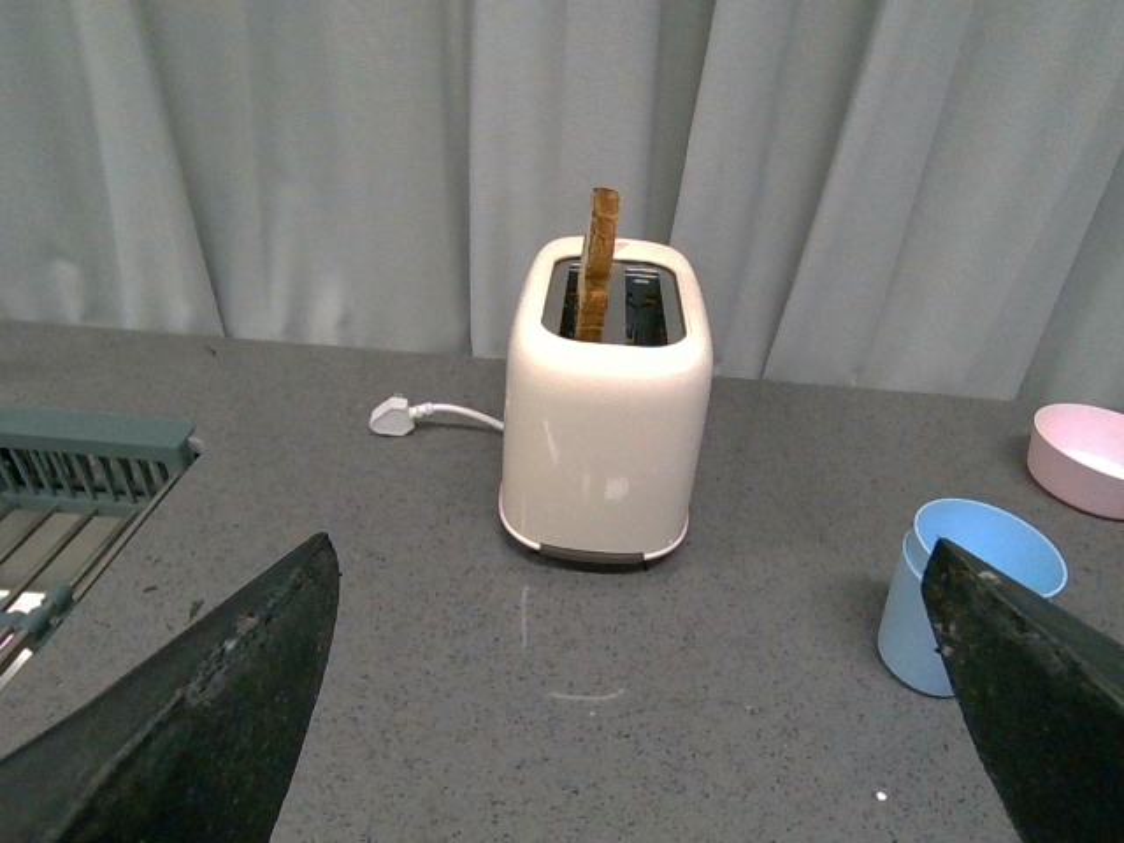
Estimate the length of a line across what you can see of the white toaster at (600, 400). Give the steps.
Actual span ≈ 12.3 cm
Endpoints: (506, 392), (706, 409)
Span in pixels = √((706 - 506)² + (409 - 392)²) = 201 px
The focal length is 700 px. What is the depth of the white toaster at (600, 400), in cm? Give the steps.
Distance = focal length · actual span / span in pixels = 700 · 12.3 / 201 = 42.8 cm
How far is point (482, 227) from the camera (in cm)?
66.7
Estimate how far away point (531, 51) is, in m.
0.58
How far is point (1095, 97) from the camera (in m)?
0.56
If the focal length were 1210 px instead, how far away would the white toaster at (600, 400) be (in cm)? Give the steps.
Distance = focal length · actual span / span in pixels = 1210 · 12.3 / 201 = 74.0 cm
